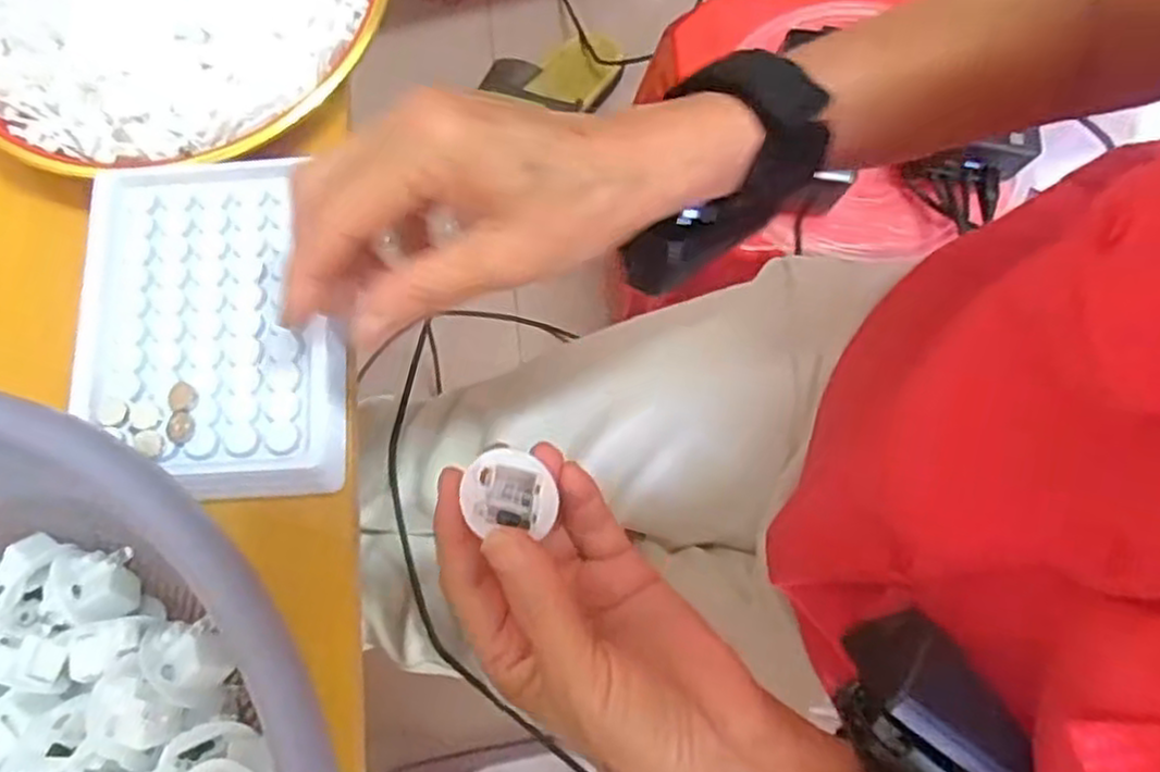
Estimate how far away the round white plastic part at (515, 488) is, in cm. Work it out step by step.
Endpoints: (459, 493), (559, 493)
Physical span ≈ 3.4 cm
Span in pixels = 559 - 459 = 100 px
Focal length ≈ 780 px
Depth = focal length · physical span / span in pixels = 780 · 3.4 / 100 = 26.5 cm
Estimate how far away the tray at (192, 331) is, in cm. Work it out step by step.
Endpoints: (207, 164), (207, 501)
Physical span ≈ 13.5 cm
Span in pixels = 501 - 164 = 337 px
Depth = focal length · physical span / span in pixels = 780 · 13.5 / 337 = 31.2 cm
